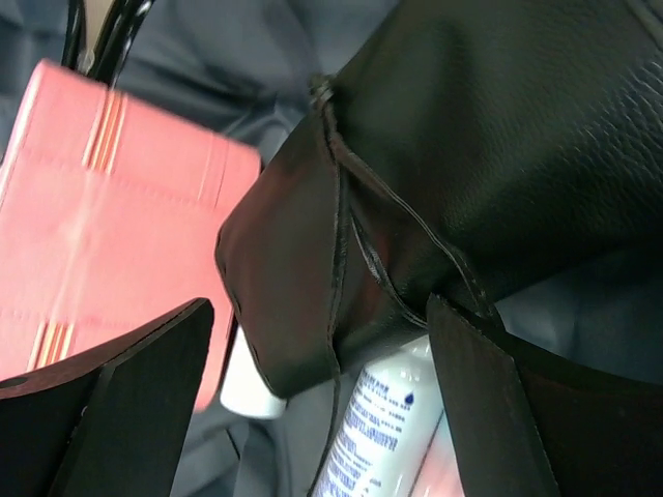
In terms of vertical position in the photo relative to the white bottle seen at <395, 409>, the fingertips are further up.
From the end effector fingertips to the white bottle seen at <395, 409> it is 7.1 centimeters.
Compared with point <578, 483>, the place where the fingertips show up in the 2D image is higher.
